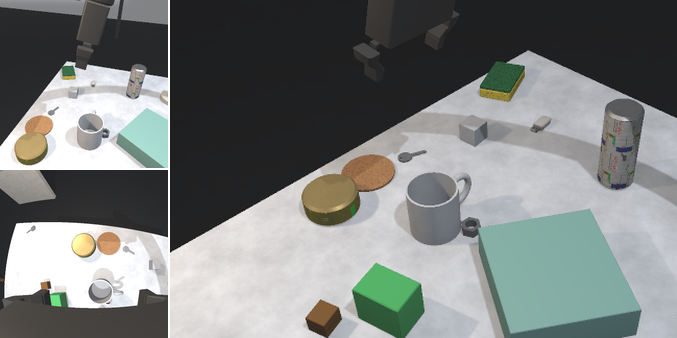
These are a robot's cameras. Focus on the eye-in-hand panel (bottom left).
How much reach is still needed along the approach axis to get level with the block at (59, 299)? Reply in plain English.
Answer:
The remaining forward travel before the fingers are even with the block at (59, 299) is 20.6 centimetres.
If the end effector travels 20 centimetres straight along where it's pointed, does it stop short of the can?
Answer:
Yes
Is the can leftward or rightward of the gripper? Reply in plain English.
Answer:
From the hand's current position, the can is to the left.
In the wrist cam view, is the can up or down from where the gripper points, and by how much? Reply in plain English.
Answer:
From the hand camera's perspective, the can is offset from the gripper centerline by 7.0 centimetres up.
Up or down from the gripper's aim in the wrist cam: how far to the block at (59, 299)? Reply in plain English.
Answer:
In the eye-in-hand camera, the up/down gap between the gripper's aim and the block at (59, 299) is 10.7 centimetres down.
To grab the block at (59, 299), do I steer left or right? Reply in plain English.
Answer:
To line up with the block at (59, 299), the gripper must shift left.
